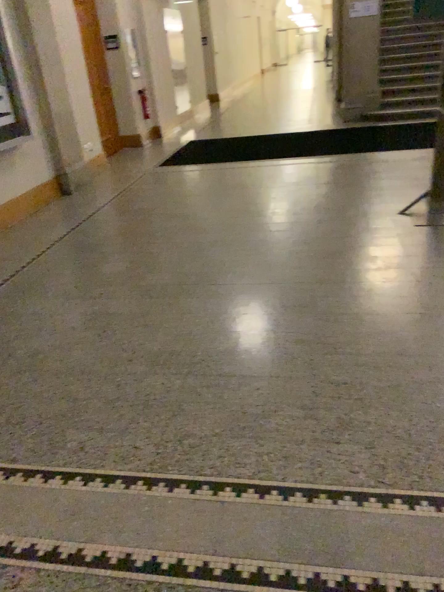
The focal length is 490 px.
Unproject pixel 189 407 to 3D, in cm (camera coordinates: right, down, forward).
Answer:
(-14, 51, 213)

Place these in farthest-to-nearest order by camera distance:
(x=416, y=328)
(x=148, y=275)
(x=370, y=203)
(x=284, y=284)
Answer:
1. (x=370, y=203)
2. (x=148, y=275)
3. (x=284, y=284)
4. (x=416, y=328)

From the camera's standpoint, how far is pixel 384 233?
3.75 meters

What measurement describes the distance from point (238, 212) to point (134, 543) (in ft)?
11.1

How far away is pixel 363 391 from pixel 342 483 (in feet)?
1.72

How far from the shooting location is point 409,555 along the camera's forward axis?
143cm

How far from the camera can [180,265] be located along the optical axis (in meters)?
3.55

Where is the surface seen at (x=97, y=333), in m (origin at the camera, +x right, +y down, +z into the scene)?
(-0.70, 0.25, 2.78)

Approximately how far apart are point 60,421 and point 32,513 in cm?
49

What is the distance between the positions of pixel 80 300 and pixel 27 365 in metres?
0.72

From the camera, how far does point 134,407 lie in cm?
216

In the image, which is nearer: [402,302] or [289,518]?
[289,518]

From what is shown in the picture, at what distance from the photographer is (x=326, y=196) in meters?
4.72

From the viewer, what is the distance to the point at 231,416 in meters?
2.05

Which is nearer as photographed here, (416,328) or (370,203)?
(416,328)

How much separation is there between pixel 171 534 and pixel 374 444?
0.81 meters

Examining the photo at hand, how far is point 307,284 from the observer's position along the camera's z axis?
3082mm

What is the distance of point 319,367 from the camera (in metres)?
2.29

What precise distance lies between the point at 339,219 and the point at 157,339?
216 centimetres

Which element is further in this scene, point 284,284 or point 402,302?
point 284,284

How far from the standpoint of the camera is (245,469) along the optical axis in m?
1.77

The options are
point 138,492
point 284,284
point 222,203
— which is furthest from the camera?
point 222,203

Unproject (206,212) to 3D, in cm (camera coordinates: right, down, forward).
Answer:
(-14, -73, 464)
